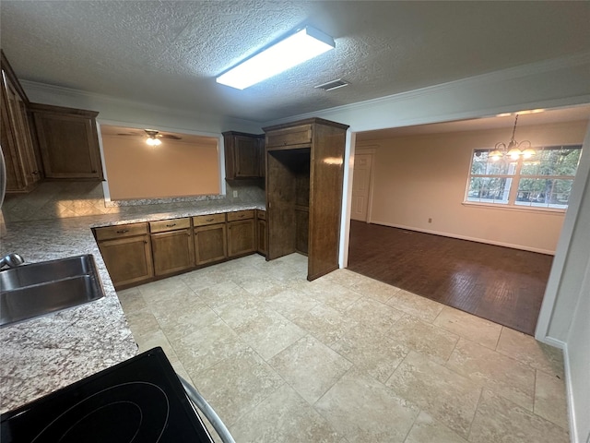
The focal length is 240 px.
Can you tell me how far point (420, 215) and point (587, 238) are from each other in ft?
14.1

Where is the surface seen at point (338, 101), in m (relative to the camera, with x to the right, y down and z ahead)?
(0.59, -1.61, 3.21)

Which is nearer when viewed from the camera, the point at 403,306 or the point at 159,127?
the point at 403,306

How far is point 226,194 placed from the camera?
4402mm

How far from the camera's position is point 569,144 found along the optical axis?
423cm

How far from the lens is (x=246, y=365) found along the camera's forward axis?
1918 mm

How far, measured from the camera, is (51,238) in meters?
2.15

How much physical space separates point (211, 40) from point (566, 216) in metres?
3.20

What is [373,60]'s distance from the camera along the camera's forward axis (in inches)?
80.0

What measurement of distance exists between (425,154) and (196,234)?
5548 millimetres

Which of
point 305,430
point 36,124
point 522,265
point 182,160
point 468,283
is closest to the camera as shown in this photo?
point 305,430

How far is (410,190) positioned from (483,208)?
62.4 inches

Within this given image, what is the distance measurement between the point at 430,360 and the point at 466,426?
52 centimetres

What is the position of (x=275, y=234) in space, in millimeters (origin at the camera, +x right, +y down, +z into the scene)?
(-336, 227, 4059)

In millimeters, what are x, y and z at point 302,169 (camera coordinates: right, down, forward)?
(137, -910, 4184)

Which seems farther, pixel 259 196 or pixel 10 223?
pixel 259 196

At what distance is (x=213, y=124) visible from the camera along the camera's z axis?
160 inches

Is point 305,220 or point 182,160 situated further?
point 182,160

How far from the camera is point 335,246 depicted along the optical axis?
3.69m

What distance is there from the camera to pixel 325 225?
3.43 metres

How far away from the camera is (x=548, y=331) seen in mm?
2211

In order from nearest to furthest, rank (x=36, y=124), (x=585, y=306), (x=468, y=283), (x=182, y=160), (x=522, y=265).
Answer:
(x=585, y=306)
(x=36, y=124)
(x=468, y=283)
(x=522, y=265)
(x=182, y=160)

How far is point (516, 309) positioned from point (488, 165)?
12.1ft
